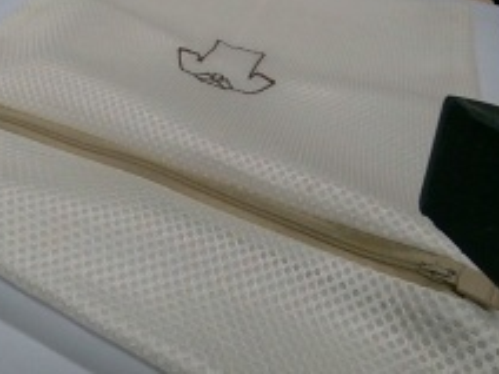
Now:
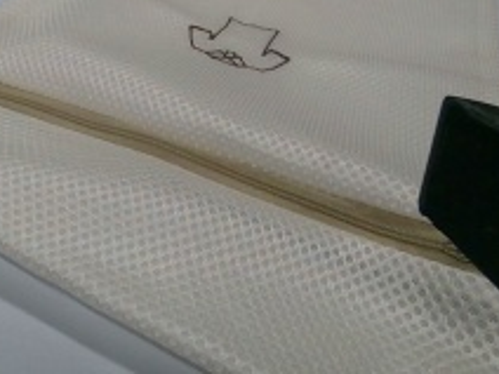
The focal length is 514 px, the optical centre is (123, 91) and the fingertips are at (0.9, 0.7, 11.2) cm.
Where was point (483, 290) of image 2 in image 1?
[455, 309]
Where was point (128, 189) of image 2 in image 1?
[118, 210]
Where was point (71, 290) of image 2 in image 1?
[63, 309]
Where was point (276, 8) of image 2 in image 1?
[263, 31]
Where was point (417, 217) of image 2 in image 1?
[395, 238]
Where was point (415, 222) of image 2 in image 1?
[392, 243]
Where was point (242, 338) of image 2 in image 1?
[228, 356]
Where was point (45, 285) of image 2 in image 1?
[38, 304]
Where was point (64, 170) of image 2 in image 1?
[57, 191]
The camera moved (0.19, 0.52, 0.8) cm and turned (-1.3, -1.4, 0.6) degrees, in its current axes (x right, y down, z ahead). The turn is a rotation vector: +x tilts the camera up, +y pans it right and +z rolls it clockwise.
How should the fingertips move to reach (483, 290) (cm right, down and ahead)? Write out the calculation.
In image 1: (455, 309)
Lens distortion: small
Corrected for the turn = (455, 309) rotated by (1.3, 1.4, -0.6) degrees = (472, 295)
Shift in x = 472 - 483 = -11 px
Pixels from centre = 472 - 123 = 349 px
Depth = (focal length · move right - pixels from centre · move ahead) / shift = (514 · 0.19 - 349 · 0.8) / (-11) = (97.66 - 279.2) / (-11) = -181.54 / (-11) = 16.5 cm
Right of the camera ≈ 11.7 cm
Down from the camera ≈ 6.5 cm
Offset = (right, down, depth) - fingertips = (11.7, 6.5, 16.5) - (0.9, 0.7, 11.2) = (10.8, 5.8, 5.3) cm
Would the fingertips close on that exact spot? no
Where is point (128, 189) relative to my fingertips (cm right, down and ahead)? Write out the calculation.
In image 1: (118, 210)
Lens distortion: small
Corrected for the turn = (118, 210) rotated by (1.3, 1.4, -0.6) degrees = (132, 198)
Shift in y = 198 - 189 = 9 px, too small to triangulate
Depth ≈ 20.6 cm
Right of the camera = (x - centre x) · depth / focal length = (128 - 123) · 20.6 / 514 = 0.2 cm
Down from the camera = (y - centre y) · depth / focal length = (189 - 91) · 20.6 / 514 = 3.9 cm
Offset = (right, down, depth) - fingertips = (0.2, 3.9, 20.6) - (0.9, 0.7, 11.2) = (-0.7, 3.2, 9.4) cm
Would the fingertips close on that exact spot? no
